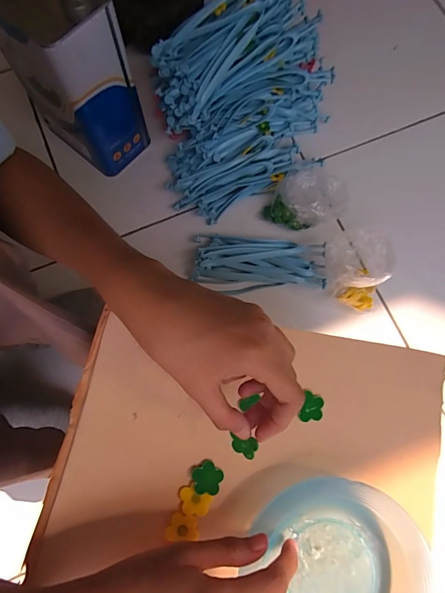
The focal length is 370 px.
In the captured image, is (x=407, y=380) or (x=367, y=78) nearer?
(x=407, y=380)

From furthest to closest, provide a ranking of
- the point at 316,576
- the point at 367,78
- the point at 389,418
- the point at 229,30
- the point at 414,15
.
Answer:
the point at 367,78
the point at 414,15
the point at 229,30
the point at 389,418
the point at 316,576

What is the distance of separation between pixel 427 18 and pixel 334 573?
955 millimetres

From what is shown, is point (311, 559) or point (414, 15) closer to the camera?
point (311, 559)

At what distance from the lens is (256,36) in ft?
1.661

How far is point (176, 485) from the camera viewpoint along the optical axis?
0.275 meters

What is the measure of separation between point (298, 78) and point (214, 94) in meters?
0.124

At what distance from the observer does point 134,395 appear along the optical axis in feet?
0.955

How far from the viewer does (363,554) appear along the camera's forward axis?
10.36 inches

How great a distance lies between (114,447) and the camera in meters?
0.281

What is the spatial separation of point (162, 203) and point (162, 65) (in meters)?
0.192

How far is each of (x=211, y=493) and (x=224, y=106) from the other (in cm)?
51.6

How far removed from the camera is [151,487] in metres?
0.274

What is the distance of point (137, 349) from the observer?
299 mm

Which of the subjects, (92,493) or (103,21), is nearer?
(92,493)

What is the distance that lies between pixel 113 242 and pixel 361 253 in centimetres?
42.0

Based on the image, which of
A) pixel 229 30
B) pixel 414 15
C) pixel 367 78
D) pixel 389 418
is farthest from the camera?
pixel 367 78

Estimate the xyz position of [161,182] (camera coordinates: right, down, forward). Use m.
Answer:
(-0.102, -0.189, 0.608)

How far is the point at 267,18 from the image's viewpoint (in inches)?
19.35

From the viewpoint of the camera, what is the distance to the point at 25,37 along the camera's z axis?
40.7cm

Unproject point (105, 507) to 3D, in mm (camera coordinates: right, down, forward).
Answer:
(-86, 156, 268)

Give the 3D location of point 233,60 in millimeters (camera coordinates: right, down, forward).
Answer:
(15, -322, 507)

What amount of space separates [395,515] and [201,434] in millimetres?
148
